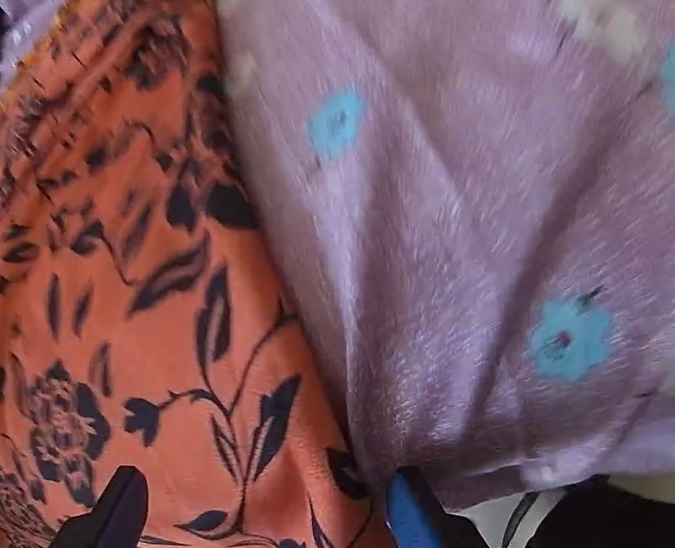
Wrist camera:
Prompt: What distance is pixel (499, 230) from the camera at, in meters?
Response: 0.100 m

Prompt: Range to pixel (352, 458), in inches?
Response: 4.4 in

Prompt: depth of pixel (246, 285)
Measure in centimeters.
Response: 12.4 cm

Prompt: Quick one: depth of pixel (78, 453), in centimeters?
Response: 15.6 cm

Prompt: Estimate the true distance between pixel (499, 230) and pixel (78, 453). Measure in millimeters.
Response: 178 mm

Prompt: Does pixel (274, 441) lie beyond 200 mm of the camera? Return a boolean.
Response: False

